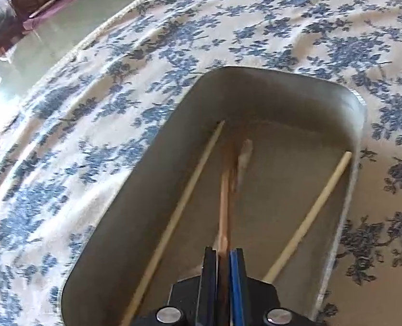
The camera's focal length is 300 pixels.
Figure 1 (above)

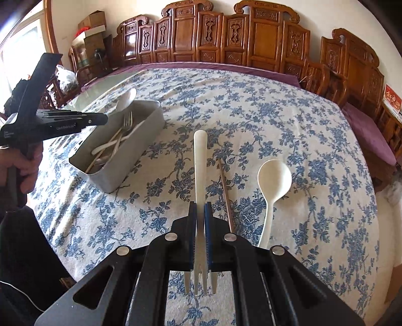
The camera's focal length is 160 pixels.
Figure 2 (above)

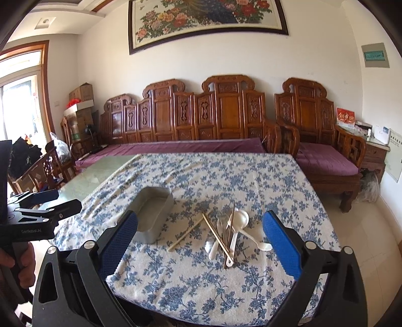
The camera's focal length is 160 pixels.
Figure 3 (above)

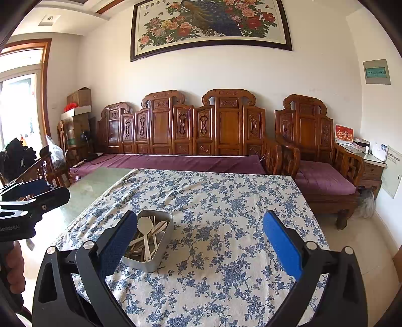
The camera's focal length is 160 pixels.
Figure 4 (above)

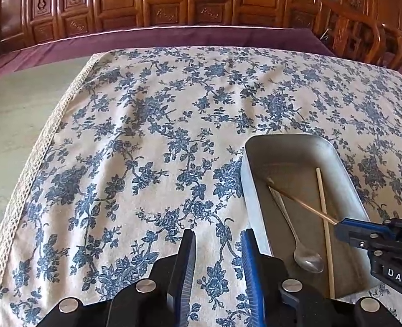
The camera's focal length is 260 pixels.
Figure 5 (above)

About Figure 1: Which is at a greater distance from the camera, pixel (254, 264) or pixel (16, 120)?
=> Pixel (16, 120) is the more distant one.
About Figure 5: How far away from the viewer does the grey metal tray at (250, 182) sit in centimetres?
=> That's 27.3 centimeters.
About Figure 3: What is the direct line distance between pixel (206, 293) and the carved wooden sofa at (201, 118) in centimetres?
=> Somewhere around 145.7 centimeters.
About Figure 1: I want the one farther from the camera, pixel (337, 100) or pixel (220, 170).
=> pixel (220, 170)
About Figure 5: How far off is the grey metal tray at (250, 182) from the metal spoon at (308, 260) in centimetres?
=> 10.7 centimeters or so.
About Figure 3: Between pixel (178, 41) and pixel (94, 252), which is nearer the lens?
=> Closer: pixel (94, 252)
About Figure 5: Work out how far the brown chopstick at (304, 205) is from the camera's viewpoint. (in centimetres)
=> The brown chopstick at (304, 205) sits about 30.5 centimeters away.
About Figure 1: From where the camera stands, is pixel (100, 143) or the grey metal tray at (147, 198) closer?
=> The grey metal tray at (147, 198) is in front.
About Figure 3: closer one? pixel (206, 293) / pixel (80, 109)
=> The closer one is pixel (206, 293).
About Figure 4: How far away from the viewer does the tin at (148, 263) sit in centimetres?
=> Depth: 31.9 centimeters.
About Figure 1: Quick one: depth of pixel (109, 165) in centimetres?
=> Somewhere near 26.1 centimeters.
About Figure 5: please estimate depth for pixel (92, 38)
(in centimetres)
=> About 107.1 centimeters from the camera.
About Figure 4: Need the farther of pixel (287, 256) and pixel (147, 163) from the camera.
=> Pixel (147, 163) is deeper.
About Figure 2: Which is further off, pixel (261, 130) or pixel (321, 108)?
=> It's pixel (321, 108).
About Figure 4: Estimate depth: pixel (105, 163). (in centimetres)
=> Around 144.9 centimeters.
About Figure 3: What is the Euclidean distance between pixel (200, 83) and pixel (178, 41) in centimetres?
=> Looks like 58.6 centimeters.
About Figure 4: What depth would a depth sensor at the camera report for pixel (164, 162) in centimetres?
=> Its depth is about 138.4 centimeters.
